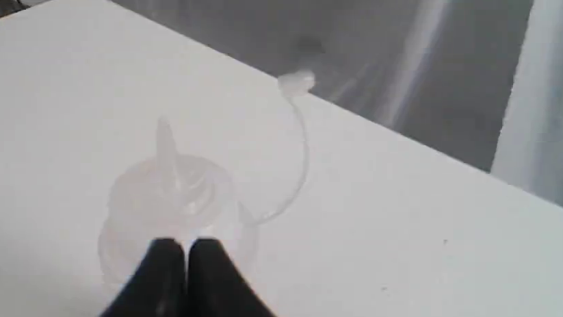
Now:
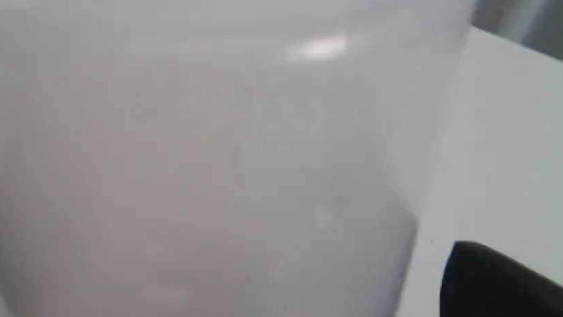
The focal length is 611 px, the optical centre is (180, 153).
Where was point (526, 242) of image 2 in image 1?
[355, 271]
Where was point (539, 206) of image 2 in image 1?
[366, 246]
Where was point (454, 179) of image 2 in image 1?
[319, 234]
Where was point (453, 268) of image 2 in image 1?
on the gripper
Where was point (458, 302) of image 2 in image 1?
on the gripper
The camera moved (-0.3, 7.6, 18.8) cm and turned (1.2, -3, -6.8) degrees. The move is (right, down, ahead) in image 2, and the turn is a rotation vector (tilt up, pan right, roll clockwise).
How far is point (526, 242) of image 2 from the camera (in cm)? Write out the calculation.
Same point in image 1: (355, 271)
Lens distortion: small
With the camera's turn undone = (355, 271) rotated by (-1.2, 3, 6.8) degrees = (375, 309)
Disparity in x = 375 - 526 = -151 px
Pixels from centre = 375 - 180 = 195 px
Depth = (focal length * move right - pixels from centre * move ahead) / disparity = (611 * (-0.3) - 195 * 18.8) / (-151) = (-183.3 - 3666) / (-151) = -3849.3 / (-151) = 25.5 cm
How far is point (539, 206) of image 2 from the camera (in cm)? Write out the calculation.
Same point in image 1: (366, 246)
Lens distortion: small
With the camera's turn undone = (366, 246) rotated by (-1.2, 3, 6.8) degrees = (389, 285)
Disparity in x = 389 - 539 = -150 px
Pixels from centre = 389 - 180 = 209 px
Depth = (focal length * move right - pixels from centre * move ahead) / disparity = (611 * (-0.3) - 209 * 18.8) / (-150) = (-183.3 - 3929.2) / (-150) = -4112.5 / (-150) = 27.4 cm
